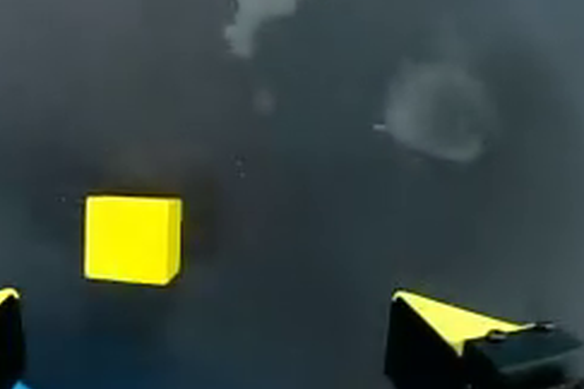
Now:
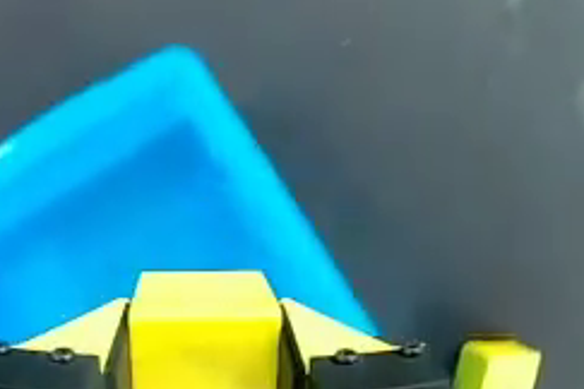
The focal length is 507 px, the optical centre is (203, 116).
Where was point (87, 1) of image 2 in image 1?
out of view
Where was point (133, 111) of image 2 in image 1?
out of view
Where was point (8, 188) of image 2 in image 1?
out of view
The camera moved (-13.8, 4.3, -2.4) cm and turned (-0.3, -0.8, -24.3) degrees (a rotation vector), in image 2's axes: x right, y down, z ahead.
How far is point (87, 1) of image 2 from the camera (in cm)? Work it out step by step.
Same point in image 1: out of view, so can't triangulate
Depth ≈ 24.7 cm
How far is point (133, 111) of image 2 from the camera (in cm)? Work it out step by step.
Same point in image 1: out of view, so can't triangulate
Depth ≈ 17.7 cm
